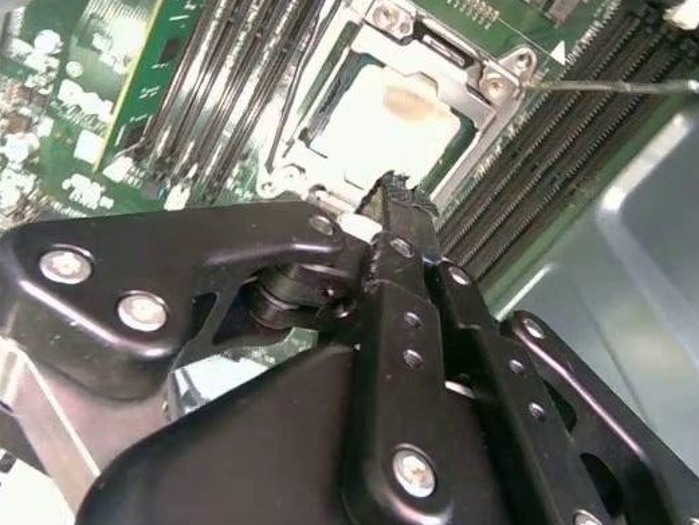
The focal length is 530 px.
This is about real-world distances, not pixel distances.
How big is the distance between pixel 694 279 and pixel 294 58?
153 millimetres

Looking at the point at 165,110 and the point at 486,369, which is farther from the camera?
the point at 165,110

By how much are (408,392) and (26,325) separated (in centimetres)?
5.0

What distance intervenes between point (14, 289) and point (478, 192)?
18.2 centimetres

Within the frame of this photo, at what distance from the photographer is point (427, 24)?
0.577ft

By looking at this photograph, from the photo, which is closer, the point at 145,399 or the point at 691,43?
the point at 145,399

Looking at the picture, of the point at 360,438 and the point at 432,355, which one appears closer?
the point at 360,438

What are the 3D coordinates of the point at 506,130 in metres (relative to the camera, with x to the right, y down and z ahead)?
(0.060, -0.051, 0.202)

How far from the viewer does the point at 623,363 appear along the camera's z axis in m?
0.175

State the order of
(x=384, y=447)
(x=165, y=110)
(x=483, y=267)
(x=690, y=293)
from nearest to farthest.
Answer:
(x=384, y=447)
(x=690, y=293)
(x=165, y=110)
(x=483, y=267)

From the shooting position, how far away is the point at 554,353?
4.44 inches

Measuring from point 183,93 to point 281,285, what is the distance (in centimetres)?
11.9

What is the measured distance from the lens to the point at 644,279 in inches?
7.21

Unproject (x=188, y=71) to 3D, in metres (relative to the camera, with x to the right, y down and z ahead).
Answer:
(-0.057, -0.068, 0.188)

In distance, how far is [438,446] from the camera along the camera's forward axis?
69mm

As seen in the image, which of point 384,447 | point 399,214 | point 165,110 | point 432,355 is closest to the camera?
point 384,447

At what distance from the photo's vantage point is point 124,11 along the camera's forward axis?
0.592ft

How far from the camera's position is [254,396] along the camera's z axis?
0.071 m

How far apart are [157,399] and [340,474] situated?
0.085 ft

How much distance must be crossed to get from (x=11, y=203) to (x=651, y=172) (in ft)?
0.864

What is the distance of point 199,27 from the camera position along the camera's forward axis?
0.179 meters

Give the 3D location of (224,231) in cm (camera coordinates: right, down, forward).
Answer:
(-2.2, -0.5, 9.4)

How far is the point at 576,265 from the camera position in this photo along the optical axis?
21.6 centimetres
